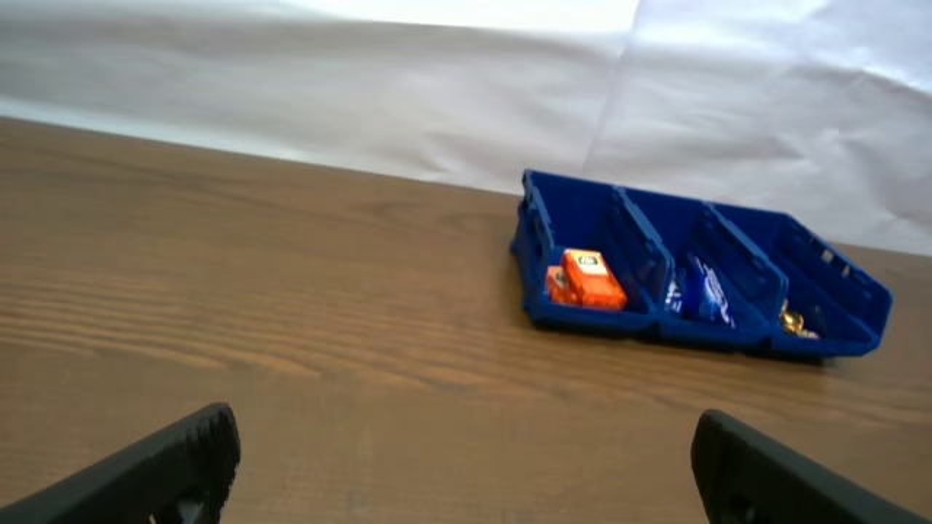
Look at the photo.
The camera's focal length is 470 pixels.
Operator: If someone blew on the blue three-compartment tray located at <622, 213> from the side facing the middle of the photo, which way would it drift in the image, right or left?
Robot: right
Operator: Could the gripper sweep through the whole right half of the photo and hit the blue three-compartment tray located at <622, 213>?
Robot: yes
